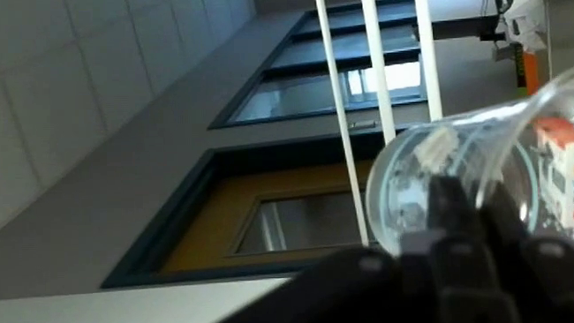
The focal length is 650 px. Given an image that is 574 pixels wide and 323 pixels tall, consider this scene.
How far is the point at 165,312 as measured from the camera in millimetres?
2179

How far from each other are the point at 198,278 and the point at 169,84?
95.09 inches

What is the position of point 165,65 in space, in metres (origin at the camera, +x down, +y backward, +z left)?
(-0.658, -4.522, 0.824)

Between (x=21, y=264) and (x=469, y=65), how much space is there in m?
3.228

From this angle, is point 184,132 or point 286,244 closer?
point 286,244

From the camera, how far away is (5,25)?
307.8 cm

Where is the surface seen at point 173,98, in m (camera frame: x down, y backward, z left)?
(-0.420, -4.381, 0.746)

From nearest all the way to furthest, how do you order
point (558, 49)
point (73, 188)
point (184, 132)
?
point (558, 49) → point (73, 188) → point (184, 132)

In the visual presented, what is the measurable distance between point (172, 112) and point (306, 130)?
0.890 m

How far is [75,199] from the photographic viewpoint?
3.214 metres

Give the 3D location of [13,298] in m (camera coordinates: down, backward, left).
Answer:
(0.522, -2.552, 1.031)

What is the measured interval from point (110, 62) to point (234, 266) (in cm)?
172.6

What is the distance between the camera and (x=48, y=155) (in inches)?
130.97

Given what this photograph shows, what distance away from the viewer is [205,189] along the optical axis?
3481 mm

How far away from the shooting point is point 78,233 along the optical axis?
2.946 metres

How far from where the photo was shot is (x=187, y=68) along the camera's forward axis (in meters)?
4.820

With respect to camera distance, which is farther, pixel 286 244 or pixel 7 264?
pixel 286 244

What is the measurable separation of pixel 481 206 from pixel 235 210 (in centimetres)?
320.7

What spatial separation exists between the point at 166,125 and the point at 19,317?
190.4 cm

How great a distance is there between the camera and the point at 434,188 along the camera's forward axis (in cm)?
16.2

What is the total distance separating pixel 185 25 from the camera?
4836 millimetres

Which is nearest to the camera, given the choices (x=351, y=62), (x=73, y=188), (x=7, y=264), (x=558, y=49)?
(x=558, y=49)

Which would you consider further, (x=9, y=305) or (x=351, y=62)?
(x=351, y=62)
